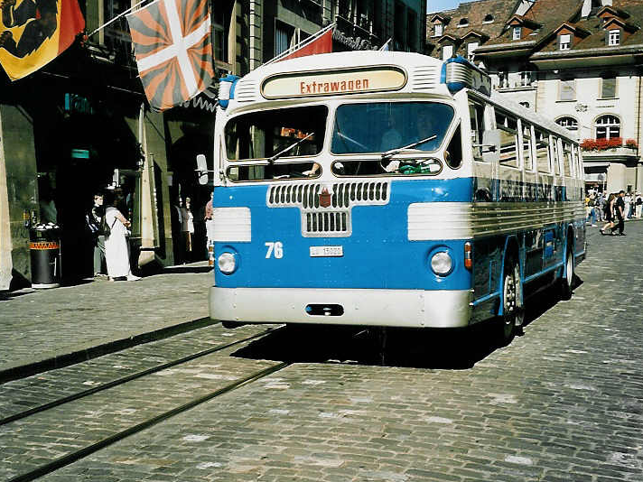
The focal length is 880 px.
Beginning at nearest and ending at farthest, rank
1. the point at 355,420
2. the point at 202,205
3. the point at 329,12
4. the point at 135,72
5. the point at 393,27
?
the point at 355,420 → the point at 135,72 → the point at 202,205 → the point at 329,12 → the point at 393,27

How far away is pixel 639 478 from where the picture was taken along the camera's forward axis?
16.5 ft

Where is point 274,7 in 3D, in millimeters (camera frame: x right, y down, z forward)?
(-1424, -7149, 26893)

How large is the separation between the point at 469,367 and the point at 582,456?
293 cm

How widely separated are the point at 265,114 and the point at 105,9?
11.8 meters

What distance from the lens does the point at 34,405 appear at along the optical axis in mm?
6876

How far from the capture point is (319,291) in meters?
8.21

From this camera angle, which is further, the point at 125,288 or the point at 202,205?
the point at 202,205

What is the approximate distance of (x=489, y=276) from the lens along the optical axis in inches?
343

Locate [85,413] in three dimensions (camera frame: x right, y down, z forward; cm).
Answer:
(-177, 129, 658)

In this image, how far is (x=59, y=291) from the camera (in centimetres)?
1520

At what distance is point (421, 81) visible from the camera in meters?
8.10

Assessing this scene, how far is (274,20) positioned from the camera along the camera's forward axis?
26.9 meters

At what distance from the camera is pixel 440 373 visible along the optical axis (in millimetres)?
8091

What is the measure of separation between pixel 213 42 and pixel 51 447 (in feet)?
62.5

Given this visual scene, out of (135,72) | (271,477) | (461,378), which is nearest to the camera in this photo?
(271,477)

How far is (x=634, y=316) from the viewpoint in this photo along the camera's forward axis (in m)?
12.2

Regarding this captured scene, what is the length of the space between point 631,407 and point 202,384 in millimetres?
3527

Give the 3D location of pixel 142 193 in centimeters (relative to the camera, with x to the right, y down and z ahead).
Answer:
(-418, -111, 2048)

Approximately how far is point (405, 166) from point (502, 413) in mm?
2554

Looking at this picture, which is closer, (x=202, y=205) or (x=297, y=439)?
(x=297, y=439)

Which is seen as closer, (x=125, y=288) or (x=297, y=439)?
(x=297, y=439)

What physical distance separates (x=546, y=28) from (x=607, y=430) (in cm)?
6957
